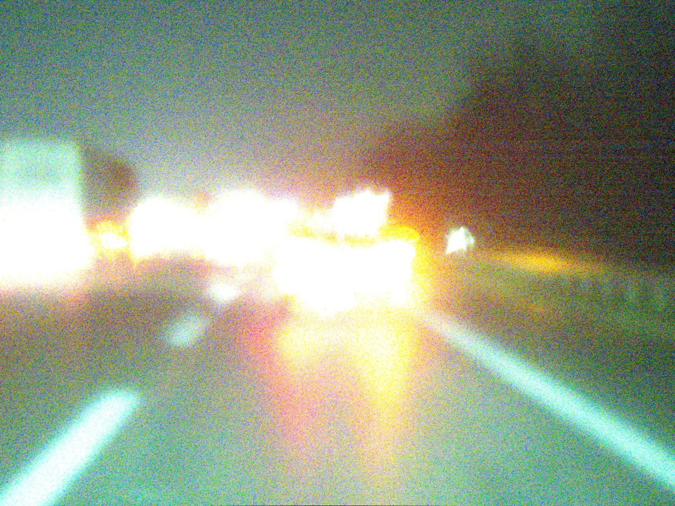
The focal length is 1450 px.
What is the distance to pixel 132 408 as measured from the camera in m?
11.7

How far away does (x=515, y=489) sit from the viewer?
8506 mm

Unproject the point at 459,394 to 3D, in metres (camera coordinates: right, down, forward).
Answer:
(1.09, 1.26, 12.94)

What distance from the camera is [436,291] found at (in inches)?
833

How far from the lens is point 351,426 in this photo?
11.0 meters

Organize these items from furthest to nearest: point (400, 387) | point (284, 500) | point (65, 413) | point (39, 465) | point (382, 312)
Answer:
point (382, 312)
point (400, 387)
point (65, 413)
point (39, 465)
point (284, 500)

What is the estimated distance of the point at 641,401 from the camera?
12.3 m

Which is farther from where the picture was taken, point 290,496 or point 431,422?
point 431,422

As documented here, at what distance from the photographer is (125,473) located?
890cm

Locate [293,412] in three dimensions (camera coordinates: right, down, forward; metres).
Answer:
(-0.36, 1.29, 11.80)

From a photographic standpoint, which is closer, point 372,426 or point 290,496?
point 290,496

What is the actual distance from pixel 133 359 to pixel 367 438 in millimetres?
6145

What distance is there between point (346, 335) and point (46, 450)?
36.9 feet

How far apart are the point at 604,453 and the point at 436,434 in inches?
51.6

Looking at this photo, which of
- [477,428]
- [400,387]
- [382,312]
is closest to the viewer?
[477,428]

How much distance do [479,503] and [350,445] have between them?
2.29 metres

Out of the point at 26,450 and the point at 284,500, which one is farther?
the point at 26,450

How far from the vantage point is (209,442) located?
33.0ft

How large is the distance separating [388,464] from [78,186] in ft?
112

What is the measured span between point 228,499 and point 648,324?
15330mm

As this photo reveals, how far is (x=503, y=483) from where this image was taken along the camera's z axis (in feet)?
28.7

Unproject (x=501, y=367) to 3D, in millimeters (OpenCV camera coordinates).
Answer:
(1813, 1263, 16038)

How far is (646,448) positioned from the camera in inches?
395
